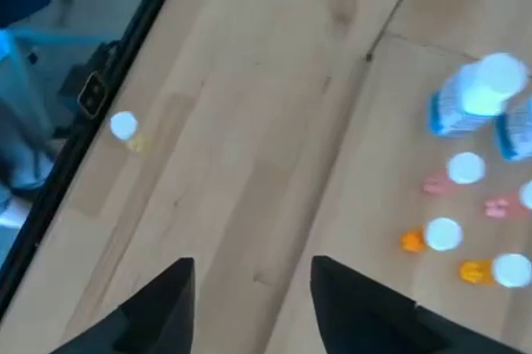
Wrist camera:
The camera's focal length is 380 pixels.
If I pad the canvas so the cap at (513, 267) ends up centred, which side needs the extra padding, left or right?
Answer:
right
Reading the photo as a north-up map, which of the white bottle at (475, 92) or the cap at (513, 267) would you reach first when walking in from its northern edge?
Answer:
the white bottle
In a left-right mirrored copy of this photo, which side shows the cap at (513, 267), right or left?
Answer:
left
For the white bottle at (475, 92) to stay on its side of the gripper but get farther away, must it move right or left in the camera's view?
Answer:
right
